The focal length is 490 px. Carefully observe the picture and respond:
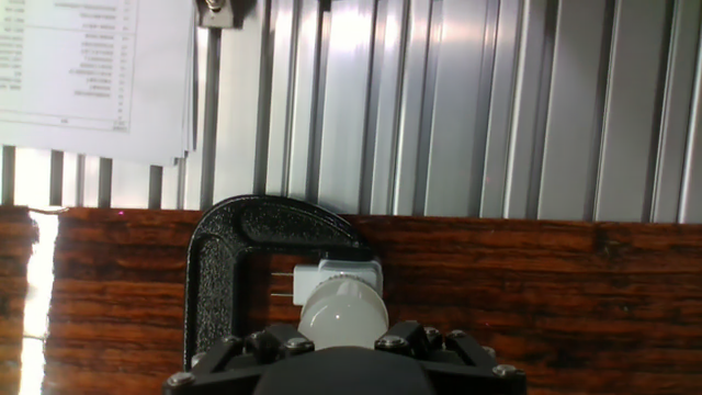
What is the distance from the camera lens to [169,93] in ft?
1.21

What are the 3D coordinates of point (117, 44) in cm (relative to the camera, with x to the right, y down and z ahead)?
(-17.5, -11.0, 37.0)

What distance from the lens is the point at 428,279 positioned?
36.2 cm

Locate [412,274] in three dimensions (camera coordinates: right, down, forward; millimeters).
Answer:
(43, 60, 363)

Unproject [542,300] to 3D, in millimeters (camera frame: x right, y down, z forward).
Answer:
(135, 77, 356)

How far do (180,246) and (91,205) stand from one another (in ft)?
0.25

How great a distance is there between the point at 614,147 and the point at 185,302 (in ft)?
1.07

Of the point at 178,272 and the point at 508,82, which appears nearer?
the point at 508,82

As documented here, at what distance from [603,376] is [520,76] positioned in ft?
0.73

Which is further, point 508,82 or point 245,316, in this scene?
point 245,316

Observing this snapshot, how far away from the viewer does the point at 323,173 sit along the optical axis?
1.200 ft

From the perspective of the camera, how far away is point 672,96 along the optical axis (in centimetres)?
34.2

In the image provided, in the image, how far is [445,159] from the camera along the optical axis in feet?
1.17

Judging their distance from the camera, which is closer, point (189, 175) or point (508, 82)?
point (508, 82)

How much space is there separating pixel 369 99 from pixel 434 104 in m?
0.05

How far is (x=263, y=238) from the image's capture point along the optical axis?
1.175 ft

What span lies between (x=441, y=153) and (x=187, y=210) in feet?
0.64

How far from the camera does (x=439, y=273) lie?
36.1cm

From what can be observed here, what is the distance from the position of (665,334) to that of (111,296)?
0.41 meters

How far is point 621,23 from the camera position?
34.2 cm

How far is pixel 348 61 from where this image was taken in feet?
1.18
